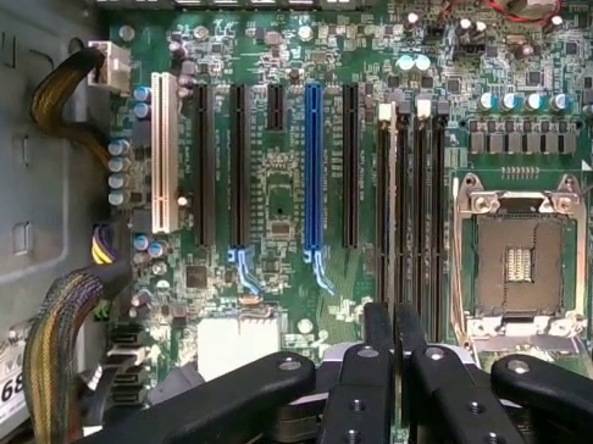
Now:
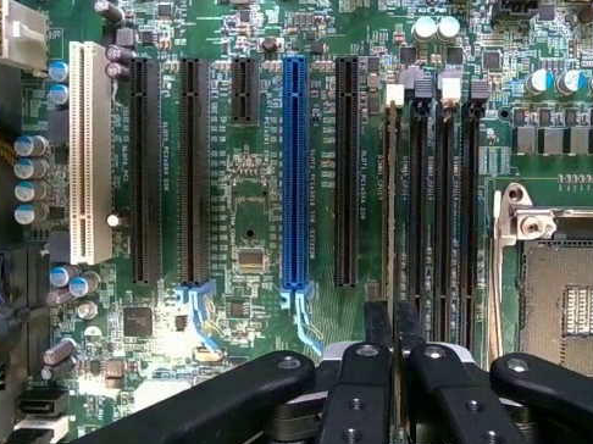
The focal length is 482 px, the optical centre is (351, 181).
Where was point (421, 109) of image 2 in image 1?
[403, 121]
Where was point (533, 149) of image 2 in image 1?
[483, 149]
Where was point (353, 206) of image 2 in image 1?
[355, 190]
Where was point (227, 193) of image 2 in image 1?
[263, 181]
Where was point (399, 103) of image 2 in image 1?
[388, 117]
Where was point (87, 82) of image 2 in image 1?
[164, 101]
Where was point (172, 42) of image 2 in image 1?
[222, 71]
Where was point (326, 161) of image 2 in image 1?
[335, 158]
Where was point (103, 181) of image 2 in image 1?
[173, 173]
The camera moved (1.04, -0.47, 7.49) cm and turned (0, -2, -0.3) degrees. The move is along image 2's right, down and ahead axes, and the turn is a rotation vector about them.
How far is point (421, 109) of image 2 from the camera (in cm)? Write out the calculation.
Same point in image 1: (403, 121)
Lens distortion: small
Without the rotation = (403, 121) rotated by (0, 2, 0.3) degrees = (420, 121)
Parallax in y = 121 - 109 = 12 px
Pixels from centre = 121 - 181 = -60 px
Depth = (focal length * move down - pixels from centre * move ahead) / parallax = (482 * (-0.47) - (-60) * 7.49) / 12 = (-226.54 - (-449.4)) / 12 = 222.86 / 12 = 18.6 cm
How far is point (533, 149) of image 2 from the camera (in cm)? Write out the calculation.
Same point in image 1: (483, 149)
Lens distortion: small
Without the rotation = (483, 149) rotated by (0, 2, 0.3) degrees = (501, 149)
Parallax in x = 501 - 533 = -32 px
Pixels from centre = 501 - 351 = 150 px
Depth = (focal length * move right - pixels from centre * move ahead) / parallax = (482 * 1.04 - 150 * 7.49) / (-32) = (501.28 - 1123.5) / (-32) = -622.22 / (-32) = 19.4 cm
